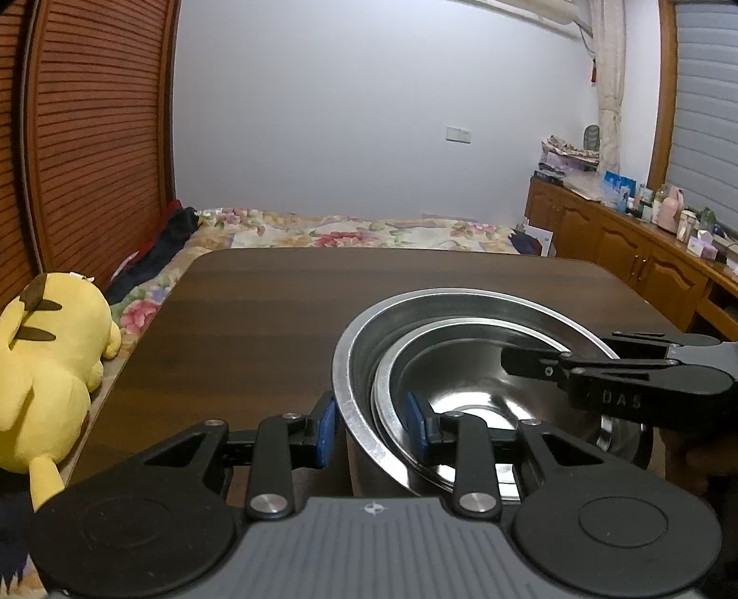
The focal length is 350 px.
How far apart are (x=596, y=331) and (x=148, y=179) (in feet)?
4.198

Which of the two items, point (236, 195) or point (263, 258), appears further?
point (236, 195)

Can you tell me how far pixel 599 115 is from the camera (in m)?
1.651

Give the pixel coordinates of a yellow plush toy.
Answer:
[45,368]

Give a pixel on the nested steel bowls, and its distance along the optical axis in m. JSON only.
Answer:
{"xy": [473, 368], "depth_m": 0.221}

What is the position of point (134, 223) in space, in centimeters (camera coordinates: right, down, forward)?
(-74.5, -25.2, 92.7)

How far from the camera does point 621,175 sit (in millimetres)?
1674

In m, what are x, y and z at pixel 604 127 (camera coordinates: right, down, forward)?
(1.431, -1.091, 1.633)

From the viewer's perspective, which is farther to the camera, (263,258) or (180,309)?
(263,258)

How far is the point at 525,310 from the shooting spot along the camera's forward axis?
0.223 m

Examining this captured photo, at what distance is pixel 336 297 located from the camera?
0.368 m

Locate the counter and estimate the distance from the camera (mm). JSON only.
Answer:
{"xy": [259, 311], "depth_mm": 335}

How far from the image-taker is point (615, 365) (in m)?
0.135

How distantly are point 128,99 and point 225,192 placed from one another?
4.153ft

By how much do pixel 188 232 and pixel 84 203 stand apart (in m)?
0.465

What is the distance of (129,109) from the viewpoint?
769 mm

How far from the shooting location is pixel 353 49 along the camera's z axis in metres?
1.672

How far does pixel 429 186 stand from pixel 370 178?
372 mm

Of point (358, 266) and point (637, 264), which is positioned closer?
point (358, 266)

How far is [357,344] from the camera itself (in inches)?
7.03
